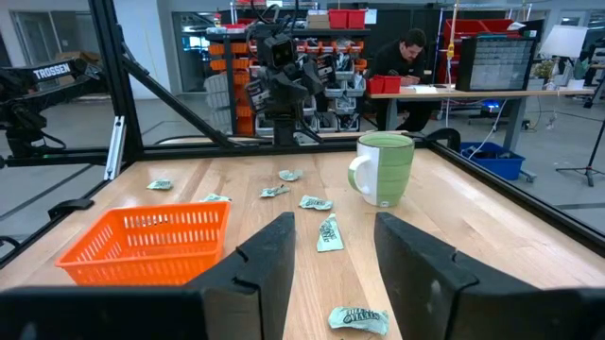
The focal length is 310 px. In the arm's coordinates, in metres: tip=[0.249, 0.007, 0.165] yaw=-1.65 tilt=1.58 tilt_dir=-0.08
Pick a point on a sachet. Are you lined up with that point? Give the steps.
Sachet: pixel (329, 232)
Going straight down, the gripper lands: below the picture
Error right in the picture ≈ 0.020 m
Error up in the picture ≈ 0.264 m
Picture right, in the arm's axes = (cos(yaw), sin(yaw)) = (cos(-1.65), sin(-1.65)) = (-0.079, -0.997)
Picture up, in the arm's axes = (-sin(yaw), cos(yaw)) = (0.997, -0.079)
Move = error right * picture right + error up * picture up = 0.020 * (-0.079, -0.997) + 0.264 * (0.997, -0.079) = (0.262, -0.041) m
Target = tip + move = (0.249, 0.007) + (0.262, -0.041) = (0.511, -0.034) m
Distance to move = sqrt(0.262^2 + (-0.041)^2) = 0.265 m
Lined up (within 0.02 m)? 0.265 >= 0.02, so no
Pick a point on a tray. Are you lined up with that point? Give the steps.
Tray: pixel (146, 240)
Going straight down, the gripper lands: below the picture
Error right in the picture ≈ -0.216 m
Error up in the picture ≈ 0.240 m
Picture right, in the arm's axes = (cos(yaw), sin(yaw)) = (cos(-1.65), sin(-1.65)) = (-0.079, -0.997)
Picture up, in the arm's axes = (-sin(yaw), cos(yaw)) = (0.997, -0.079)
Move = error right * picture right + error up * picture up = -0.216 * (-0.079, -0.997) + 0.240 * (0.997, -0.079) = (0.256, 0.196) m
Target = tip + move = (0.249, 0.007) + (0.256, 0.196) = (0.505, 0.203) m
Distance to move = sqrt(0.256^2 + 0.196^2) = 0.322 m
Lined up (within 0.02 m)? 0.322 >= 0.02, so no
